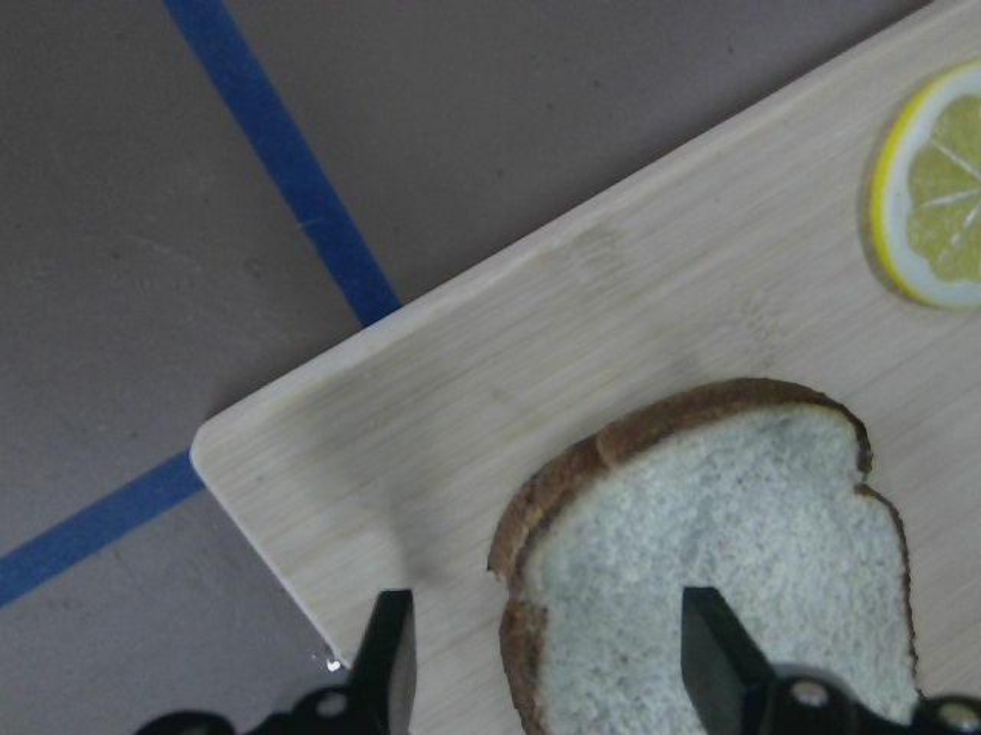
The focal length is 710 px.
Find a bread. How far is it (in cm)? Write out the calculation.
Pixel: (727, 486)
Edge pixels: (493, 570), (902, 544)
Apparent size = sqrt((902 - 493)^2 + (570 - 544)^2) = 410 px
Real size: about 10.2 cm
Distance from the camera = focal length * real size / apparent size = 710 * 10.2 / 410 = 17.7 cm
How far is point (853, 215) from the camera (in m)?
0.166
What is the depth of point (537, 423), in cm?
16.0
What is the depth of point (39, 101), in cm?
13.5
